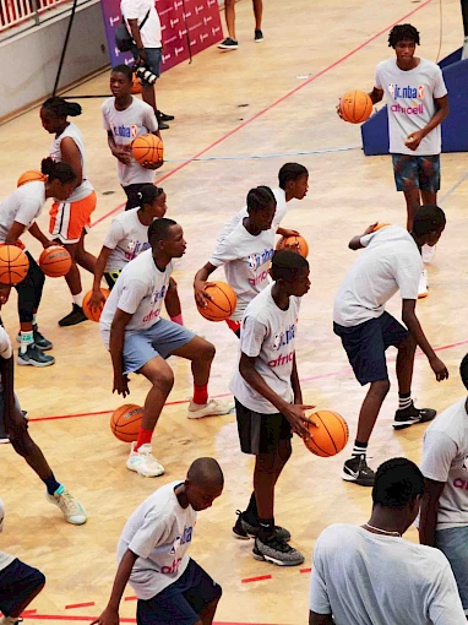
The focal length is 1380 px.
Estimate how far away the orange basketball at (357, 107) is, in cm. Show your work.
Endpoints: (337, 106), (373, 106)
Actual span: about 30.2 cm
Span in the image = 373 - 337 = 36 px
Distance = focal length * actual span / span in the image = 1380 * 30.2 / 36 = 1157.7 cm
